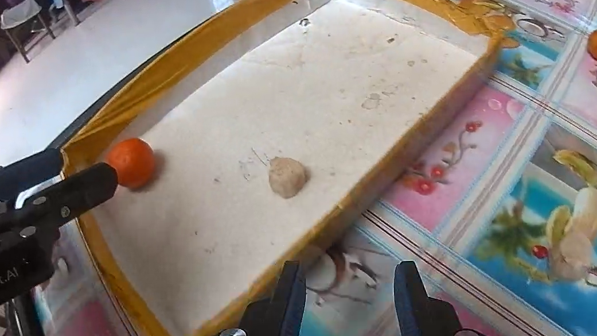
From the image, the width of the beige chunk at pixel (286,173) is estimated at 22 mm.
From the lens, the beige chunk at pixel (286,173) is about 198 mm away.
A string stretched from the beige chunk at pixel (286,173) to the small orange at pixel (130,157) would measure 112 mm.
